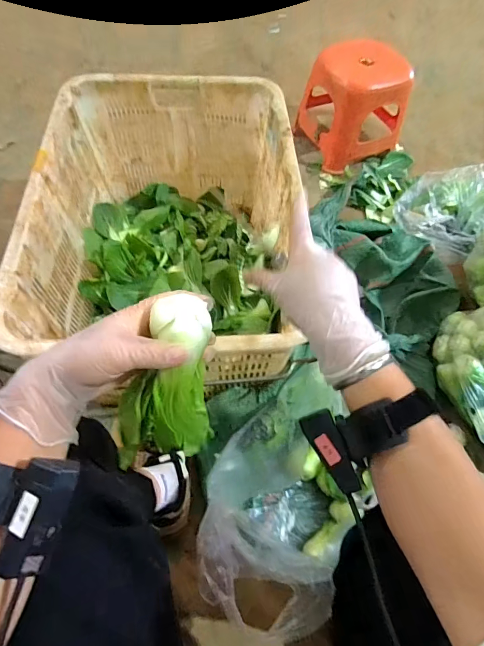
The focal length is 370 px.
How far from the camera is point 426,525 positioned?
0.846 ft

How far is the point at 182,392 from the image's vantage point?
0.330 metres

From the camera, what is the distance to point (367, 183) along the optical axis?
45.12 inches

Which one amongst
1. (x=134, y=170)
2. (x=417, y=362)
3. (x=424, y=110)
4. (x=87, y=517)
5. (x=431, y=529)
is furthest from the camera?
(x=424, y=110)

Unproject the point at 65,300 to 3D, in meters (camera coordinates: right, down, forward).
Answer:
(-0.345, -0.043, 0.719)

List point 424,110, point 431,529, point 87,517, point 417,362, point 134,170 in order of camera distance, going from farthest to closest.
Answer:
point 424,110
point 134,170
point 417,362
point 87,517
point 431,529

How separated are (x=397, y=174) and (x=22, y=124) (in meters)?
1.270

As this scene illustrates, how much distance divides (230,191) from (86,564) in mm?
951

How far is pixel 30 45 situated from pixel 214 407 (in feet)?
5.714

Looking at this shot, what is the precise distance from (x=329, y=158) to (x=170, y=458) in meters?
1.024

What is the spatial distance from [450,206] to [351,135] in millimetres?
366

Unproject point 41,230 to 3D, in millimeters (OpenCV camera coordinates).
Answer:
(-339, -156, 623)

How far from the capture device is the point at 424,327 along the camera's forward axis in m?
0.948

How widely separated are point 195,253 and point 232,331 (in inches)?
7.98

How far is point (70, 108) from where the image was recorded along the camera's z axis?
2.489ft

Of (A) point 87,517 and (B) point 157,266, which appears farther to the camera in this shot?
(B) point 157,266

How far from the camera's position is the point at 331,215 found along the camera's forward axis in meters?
1.008

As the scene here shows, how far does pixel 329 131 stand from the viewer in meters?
1.142

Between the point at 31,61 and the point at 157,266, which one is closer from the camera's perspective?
the point at 157,266

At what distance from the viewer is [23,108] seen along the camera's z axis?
130.4 cm

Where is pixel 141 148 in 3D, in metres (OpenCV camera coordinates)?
(-0.257, -0.447, 0.944)

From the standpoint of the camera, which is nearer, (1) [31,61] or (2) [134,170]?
(2) [134,170]

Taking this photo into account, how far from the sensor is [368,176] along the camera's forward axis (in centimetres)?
114.8
